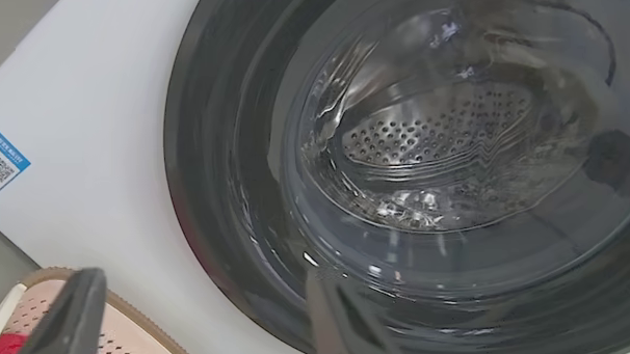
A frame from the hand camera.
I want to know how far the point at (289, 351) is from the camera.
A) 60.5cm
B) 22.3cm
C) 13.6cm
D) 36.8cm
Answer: A) 60.5cm
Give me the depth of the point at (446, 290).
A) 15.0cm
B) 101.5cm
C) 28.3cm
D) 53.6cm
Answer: D) 53.6cm
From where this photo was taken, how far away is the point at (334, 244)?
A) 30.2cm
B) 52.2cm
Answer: B) 52.2cm
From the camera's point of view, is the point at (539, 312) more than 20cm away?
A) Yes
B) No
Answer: A) Yes
